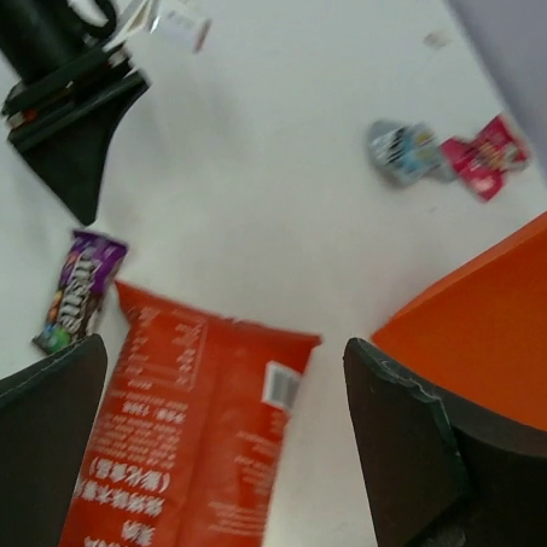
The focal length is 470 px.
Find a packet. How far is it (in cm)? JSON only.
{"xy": [94, 256], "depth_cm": 42.6}
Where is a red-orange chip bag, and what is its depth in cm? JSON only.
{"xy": [169, 506], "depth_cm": 30.6}
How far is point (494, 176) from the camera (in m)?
0.55
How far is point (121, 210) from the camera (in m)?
0.48
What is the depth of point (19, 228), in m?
0.45
